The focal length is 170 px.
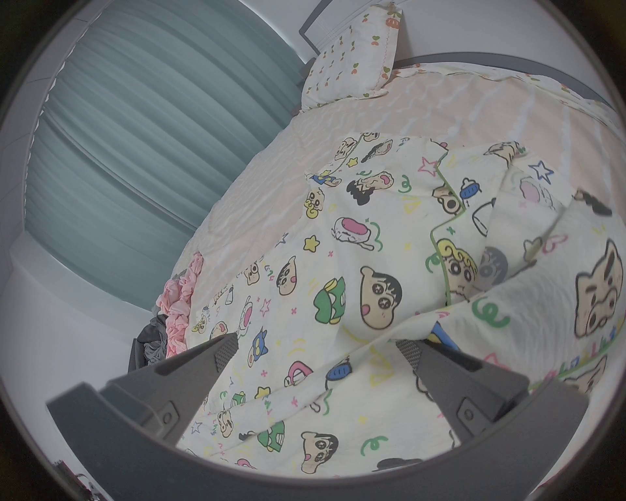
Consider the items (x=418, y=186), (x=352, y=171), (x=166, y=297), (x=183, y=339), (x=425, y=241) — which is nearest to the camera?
(x=425, y=241)

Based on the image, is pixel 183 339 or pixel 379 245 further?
pixel 183 339

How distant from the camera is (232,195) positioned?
813 millimetres

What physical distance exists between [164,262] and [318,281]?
2.012 meters

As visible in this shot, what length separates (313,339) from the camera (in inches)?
6.08

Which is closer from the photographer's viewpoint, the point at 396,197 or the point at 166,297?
the point at 396,197

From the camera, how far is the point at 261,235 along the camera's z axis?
32.5cm

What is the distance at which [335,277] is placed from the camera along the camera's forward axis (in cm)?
17.6

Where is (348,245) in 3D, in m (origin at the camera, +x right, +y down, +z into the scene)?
(0.035, -0.005, 0.165)

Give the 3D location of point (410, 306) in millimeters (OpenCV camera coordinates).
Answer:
(76, 43, 117)

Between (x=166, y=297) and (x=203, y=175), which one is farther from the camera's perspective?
(x=203, y=175)

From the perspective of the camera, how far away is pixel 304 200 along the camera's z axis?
11.56 inches

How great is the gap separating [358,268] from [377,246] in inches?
1.22

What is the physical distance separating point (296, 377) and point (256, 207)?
1.377ft

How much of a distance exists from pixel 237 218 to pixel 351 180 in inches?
16.67

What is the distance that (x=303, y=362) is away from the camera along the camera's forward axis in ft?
0.481

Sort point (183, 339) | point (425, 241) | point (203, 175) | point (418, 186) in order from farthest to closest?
1. point (203, 175)
2. point (183, 339)
3. point (418, 186)
4. point (425, 241)

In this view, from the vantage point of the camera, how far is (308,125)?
0.571 meters

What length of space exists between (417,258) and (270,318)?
0.578 ft

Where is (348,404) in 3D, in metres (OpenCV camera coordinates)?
(0.026, 0.114, 0.097)

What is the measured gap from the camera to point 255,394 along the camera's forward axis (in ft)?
0.497

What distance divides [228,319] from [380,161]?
33.6cm

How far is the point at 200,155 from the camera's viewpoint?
1.055 metres
